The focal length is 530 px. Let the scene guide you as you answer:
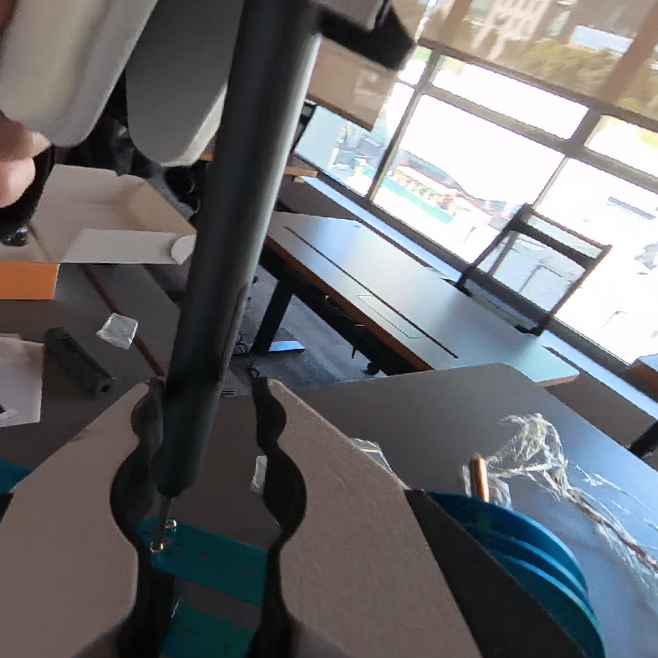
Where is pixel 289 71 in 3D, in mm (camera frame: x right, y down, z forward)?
(-10, -49, 116)

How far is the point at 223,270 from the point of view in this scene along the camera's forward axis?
0.419 ft

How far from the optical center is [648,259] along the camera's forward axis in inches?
135.67

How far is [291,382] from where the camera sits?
99.67 inches

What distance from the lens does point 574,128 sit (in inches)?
145.59

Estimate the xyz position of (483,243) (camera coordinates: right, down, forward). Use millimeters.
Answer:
(989, -514, 4095)

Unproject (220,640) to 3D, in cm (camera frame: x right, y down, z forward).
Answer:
(-4.7, 13.9, 20.9)

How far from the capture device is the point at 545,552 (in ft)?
0.67

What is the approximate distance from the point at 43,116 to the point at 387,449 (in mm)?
367

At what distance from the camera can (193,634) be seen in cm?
20.8

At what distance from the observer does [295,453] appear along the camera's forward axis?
102 millimetres

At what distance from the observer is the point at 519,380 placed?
681 millimetres

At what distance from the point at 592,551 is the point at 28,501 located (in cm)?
45.3

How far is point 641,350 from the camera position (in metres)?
3.45

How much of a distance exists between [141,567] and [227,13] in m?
0.13
